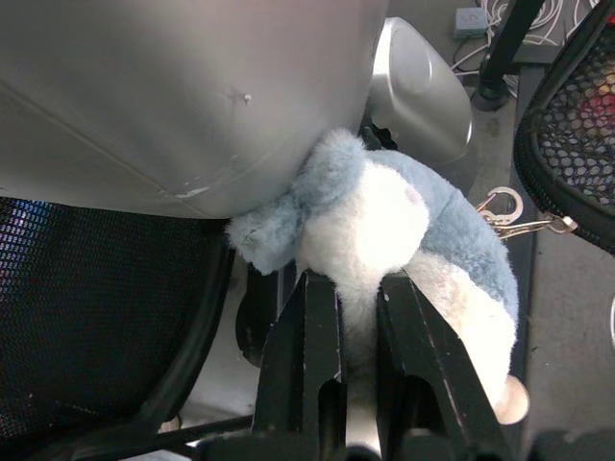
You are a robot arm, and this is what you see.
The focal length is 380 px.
Operator: Checking: how far is the spot at pixel <152, 132> from my camera right now, in cm? Return JSON.
Robot: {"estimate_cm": 6.9}
Operator: Depth reading at the blue-and-white plush toy at <404, 230>, in cm? Return JSON.
Robot: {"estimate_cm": 8.7}
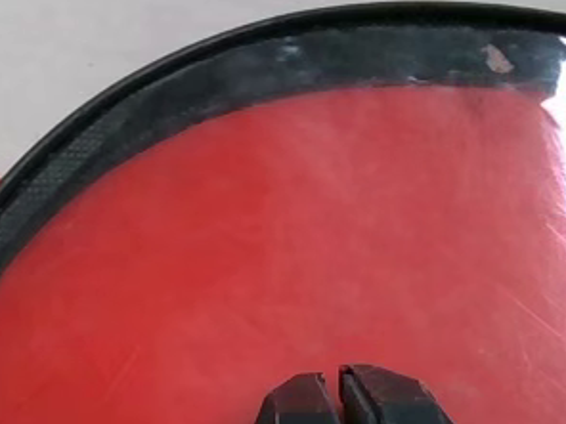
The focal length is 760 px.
Operator: Checking: how far is the red table tennis paddle at <282, 270> from my camera right now, in cm? Return JSON.
Robot: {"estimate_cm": 12.9}
Operator: Depth reading at the spot at pixel <201, 262>, in cm? Return JSON.
Robot: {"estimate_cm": 12.9}
